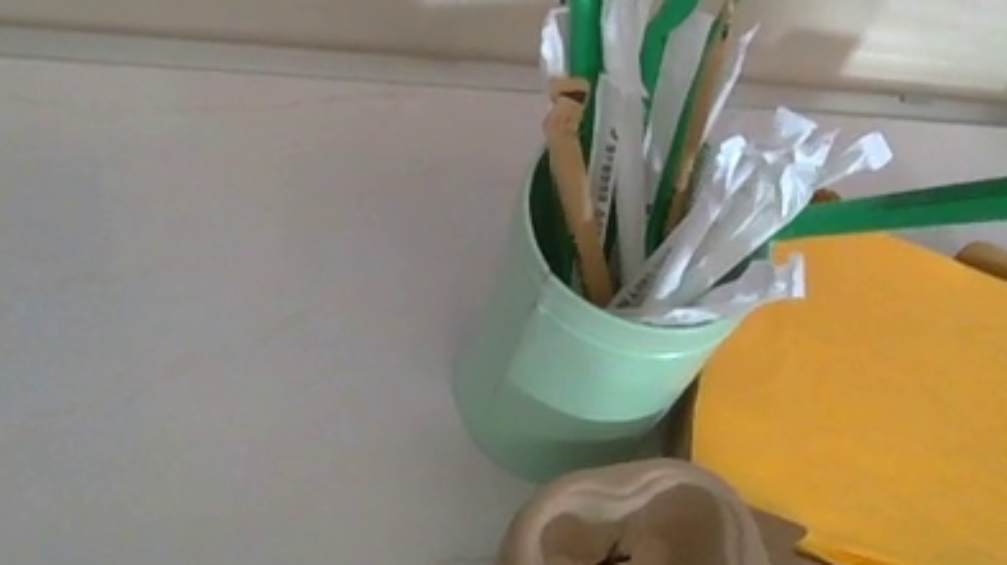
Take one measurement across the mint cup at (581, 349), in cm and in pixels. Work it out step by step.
Real span ≈ 9.2 cm
Endpoints: (491, 292), (670, 407)
Span in the image = √((670 - 491)² + (407 - 292)²) = 213 px
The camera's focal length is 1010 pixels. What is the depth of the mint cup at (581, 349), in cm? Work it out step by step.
Depth = focal length × real span / span in the image = 1010 × 9.2 / 213 = 43.6 cm
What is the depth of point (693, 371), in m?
0.420
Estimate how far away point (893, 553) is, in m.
0.477
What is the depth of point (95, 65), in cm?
55.4
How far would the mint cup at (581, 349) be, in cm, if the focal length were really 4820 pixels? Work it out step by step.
Depth = focal length × real span / span in the image = 4820 × 9.2 / 213 = 208.2 cm
